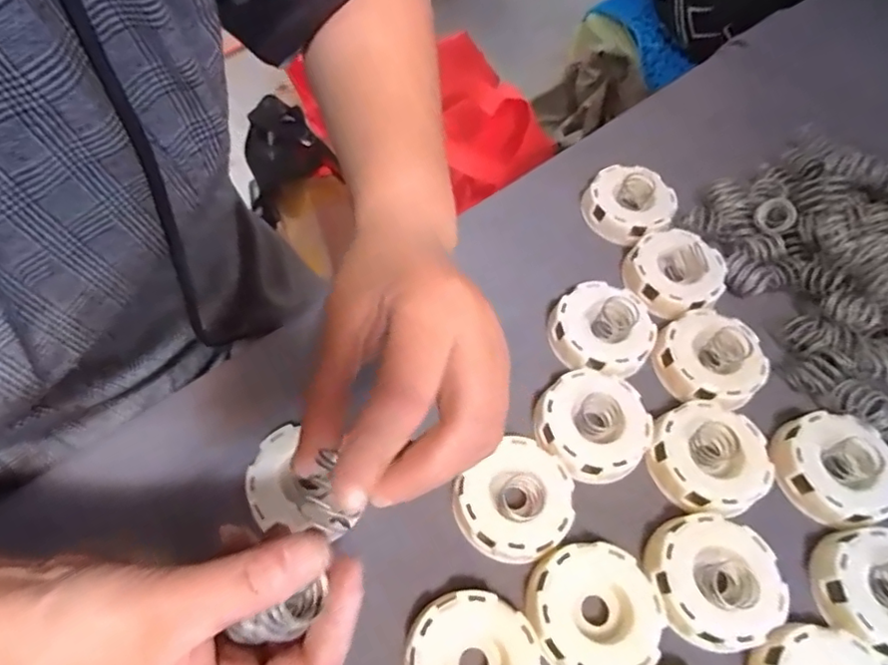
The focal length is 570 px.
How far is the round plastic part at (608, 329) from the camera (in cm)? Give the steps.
Edges: (547, 329), (657, 329)
Real span: about 7.2 cm
Span in pixels = 657 - 547 = 110 px
Distance from the camera = focal length * real span / span in pixels = 570 * 7.2 / 110 = 37.3 cm
